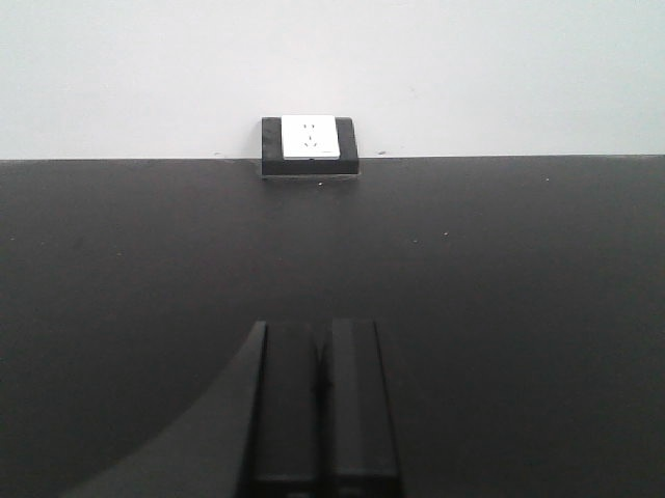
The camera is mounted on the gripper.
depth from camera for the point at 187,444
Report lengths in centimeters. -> 7.7 centimeters
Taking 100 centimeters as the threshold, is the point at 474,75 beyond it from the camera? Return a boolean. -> false
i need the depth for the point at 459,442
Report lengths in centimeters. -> 31.9 centimeters
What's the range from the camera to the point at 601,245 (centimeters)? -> 58.6 centimeters
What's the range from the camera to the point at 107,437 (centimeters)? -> 31.2 centimeters
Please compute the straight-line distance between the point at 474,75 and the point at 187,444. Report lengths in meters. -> 0.853 meters
